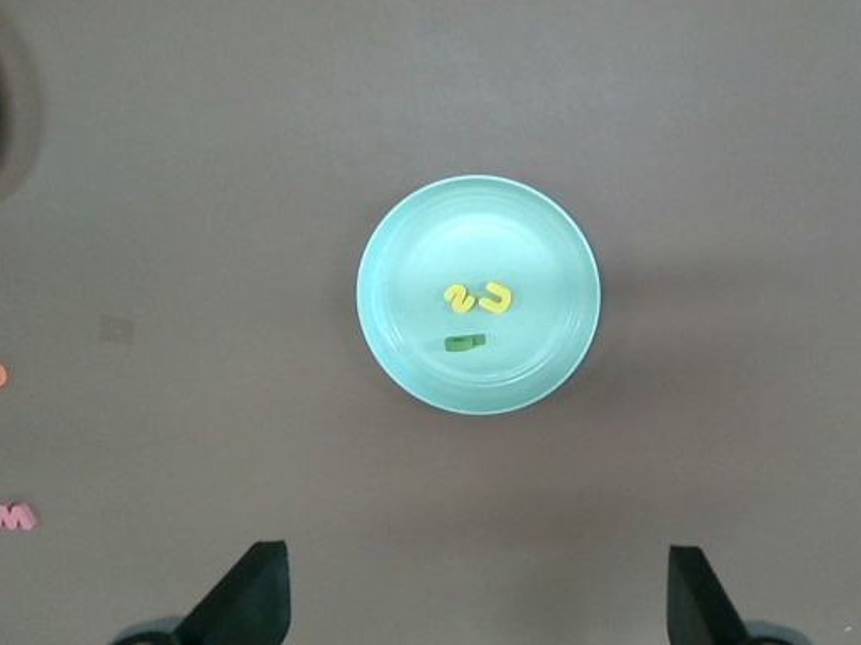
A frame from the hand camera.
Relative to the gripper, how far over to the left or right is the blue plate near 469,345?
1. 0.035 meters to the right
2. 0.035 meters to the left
2

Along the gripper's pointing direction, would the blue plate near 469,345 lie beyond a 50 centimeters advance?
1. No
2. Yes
1

